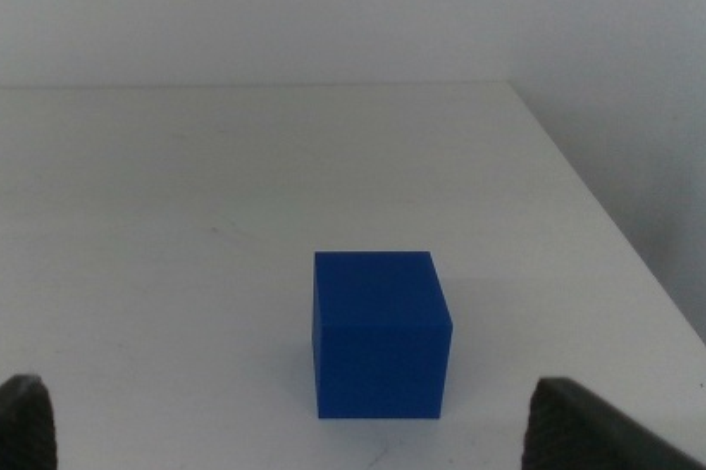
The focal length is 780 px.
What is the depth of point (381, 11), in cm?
61.0
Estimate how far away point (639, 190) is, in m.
0.681
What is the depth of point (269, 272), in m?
0.414
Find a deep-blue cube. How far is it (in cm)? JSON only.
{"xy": [383, 324], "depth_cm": 29.5}
